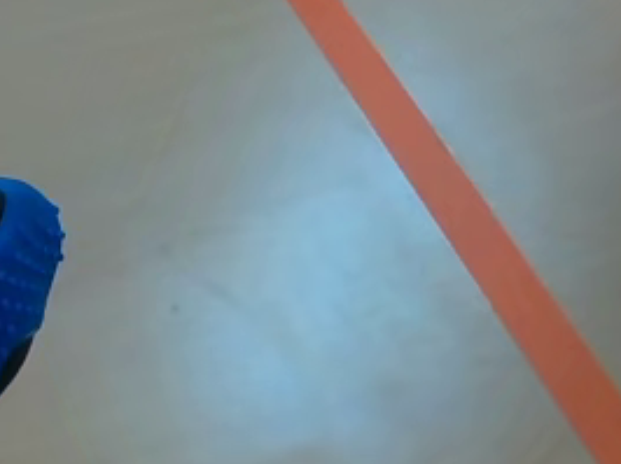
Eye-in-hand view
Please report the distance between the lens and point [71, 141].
Its depth is about 31.5 centimetres.
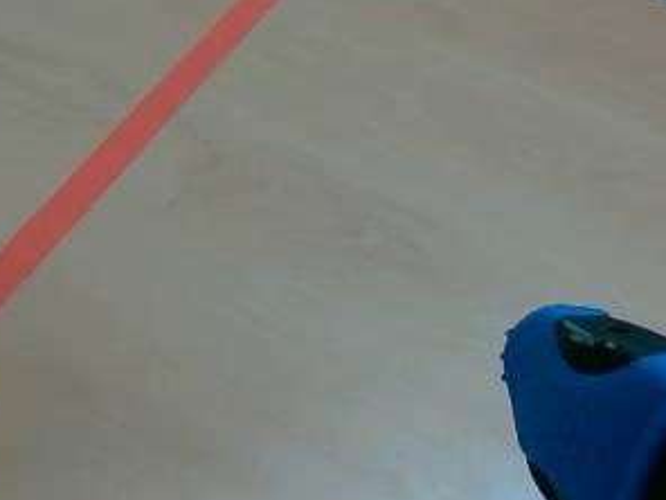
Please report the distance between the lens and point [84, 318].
Its depth is about 37.2 centimetres.
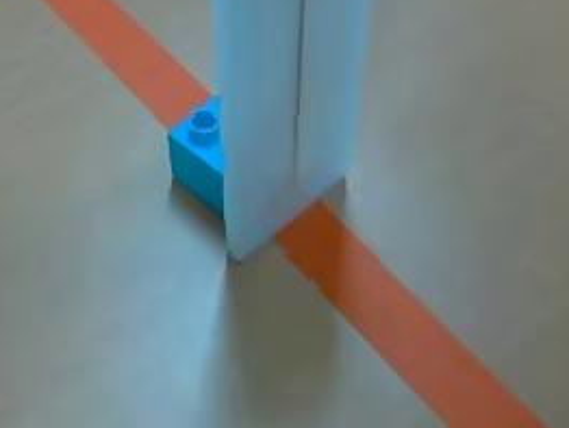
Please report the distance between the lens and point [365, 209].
Its depth is about 25.0 centimetres.
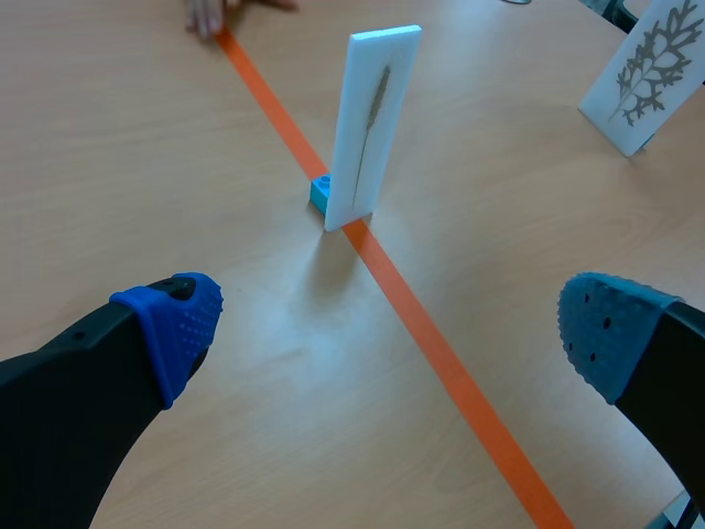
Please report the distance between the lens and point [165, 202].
Its depth is about 32.2 centimetres.
